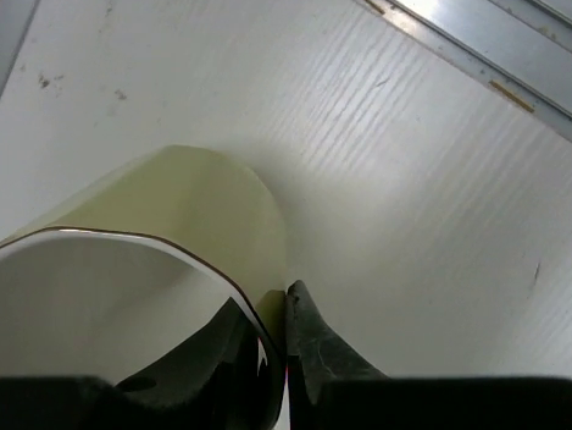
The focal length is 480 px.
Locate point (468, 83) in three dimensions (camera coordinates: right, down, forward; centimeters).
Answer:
(7.8, -5.6, 20.7)

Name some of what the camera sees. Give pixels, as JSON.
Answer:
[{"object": "cup", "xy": [178, 192]}]

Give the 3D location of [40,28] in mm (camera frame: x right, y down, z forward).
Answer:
(-129, -98, 256)

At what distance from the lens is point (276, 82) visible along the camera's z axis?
22.8 cm

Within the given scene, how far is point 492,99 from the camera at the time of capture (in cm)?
20.5

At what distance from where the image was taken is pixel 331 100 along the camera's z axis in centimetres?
22.2

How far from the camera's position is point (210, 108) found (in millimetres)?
237

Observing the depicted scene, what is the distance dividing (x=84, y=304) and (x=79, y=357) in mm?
17

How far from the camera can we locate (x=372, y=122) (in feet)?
0.72

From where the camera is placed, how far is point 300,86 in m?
0.23

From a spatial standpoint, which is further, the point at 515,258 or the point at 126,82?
the point at 126,82

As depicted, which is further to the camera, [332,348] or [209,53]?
[209,53]

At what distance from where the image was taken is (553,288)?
8.21 inches

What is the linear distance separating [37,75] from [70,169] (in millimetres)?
53

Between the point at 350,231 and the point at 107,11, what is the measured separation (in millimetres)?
164

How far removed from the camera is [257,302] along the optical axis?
117 mm

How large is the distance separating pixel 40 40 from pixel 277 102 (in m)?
0.14

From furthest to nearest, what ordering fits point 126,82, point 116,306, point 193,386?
point 126,82
point 116,306
point 193,386
